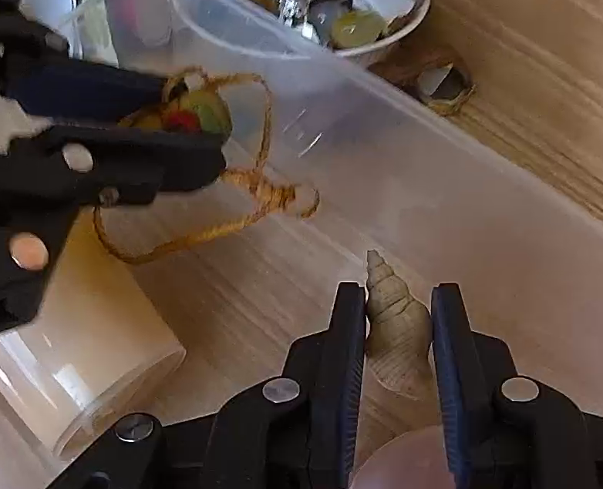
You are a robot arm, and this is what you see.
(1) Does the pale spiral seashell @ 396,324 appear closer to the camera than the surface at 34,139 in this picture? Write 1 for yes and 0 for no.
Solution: 0
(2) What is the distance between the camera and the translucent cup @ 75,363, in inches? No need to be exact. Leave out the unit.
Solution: 4
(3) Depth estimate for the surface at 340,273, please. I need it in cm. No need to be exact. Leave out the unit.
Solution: 18
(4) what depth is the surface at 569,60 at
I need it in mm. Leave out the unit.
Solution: 176
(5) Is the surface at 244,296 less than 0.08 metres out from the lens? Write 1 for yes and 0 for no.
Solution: 0
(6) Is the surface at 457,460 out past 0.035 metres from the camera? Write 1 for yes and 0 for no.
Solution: 1
